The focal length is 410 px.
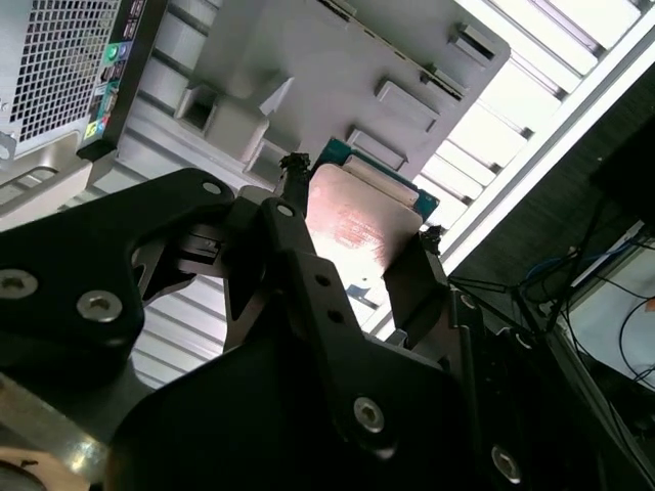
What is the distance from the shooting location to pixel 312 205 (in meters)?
0.142

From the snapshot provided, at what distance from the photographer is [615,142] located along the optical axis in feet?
3.844

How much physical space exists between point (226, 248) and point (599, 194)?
57.29 inches

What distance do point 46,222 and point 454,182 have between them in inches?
14.49

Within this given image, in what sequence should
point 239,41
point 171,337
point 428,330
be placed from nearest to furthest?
point 428,330 → point 239,41 → point 171,337

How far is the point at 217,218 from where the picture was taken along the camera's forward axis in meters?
0.103

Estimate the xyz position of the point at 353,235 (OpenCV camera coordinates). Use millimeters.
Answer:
(10, -3, 149)

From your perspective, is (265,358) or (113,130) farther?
(113,130)

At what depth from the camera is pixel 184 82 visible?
360mm

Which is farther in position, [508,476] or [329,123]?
[329,123]

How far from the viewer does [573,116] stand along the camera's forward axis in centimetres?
35.3

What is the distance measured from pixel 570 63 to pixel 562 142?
67mm

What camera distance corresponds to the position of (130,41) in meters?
0.325

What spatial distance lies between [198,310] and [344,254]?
0.385 meters

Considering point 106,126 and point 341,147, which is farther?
point 106,126

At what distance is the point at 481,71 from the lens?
0.333 meters

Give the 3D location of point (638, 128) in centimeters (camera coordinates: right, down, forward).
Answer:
(89.2, -32.9, 114.6)

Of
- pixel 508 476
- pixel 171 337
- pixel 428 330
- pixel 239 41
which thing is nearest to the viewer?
pixel 508 476

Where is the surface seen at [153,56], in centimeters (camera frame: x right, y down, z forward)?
(-15.1, -16.3, 35.2)

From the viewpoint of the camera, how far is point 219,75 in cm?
34.9

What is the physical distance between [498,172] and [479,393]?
0.348 meters

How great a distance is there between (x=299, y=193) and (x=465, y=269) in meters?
1.399

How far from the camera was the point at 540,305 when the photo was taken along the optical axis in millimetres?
1451
